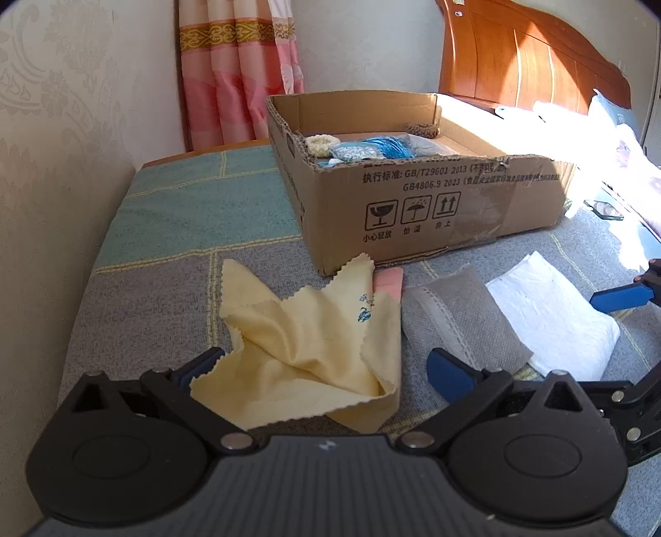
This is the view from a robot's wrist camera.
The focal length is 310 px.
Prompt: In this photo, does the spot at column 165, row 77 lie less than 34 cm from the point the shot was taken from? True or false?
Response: false

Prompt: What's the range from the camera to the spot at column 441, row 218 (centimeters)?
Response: ~19.1 cm

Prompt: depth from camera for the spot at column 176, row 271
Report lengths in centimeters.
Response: ~20.2 cm

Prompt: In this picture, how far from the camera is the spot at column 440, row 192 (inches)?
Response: ~6.9 in

